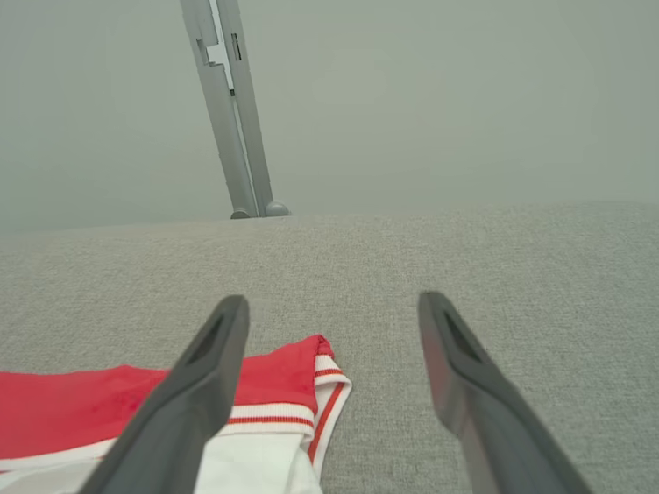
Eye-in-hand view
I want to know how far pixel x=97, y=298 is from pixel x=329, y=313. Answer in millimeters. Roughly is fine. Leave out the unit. 173
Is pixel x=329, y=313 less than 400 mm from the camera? Yes
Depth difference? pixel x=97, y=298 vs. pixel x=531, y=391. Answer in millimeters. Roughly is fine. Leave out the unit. 99
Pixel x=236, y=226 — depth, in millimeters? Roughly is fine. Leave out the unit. 423
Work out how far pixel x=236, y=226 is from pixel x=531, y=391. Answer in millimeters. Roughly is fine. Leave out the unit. 300
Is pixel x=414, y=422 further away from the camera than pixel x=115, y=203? No
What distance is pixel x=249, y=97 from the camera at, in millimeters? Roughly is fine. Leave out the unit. 665
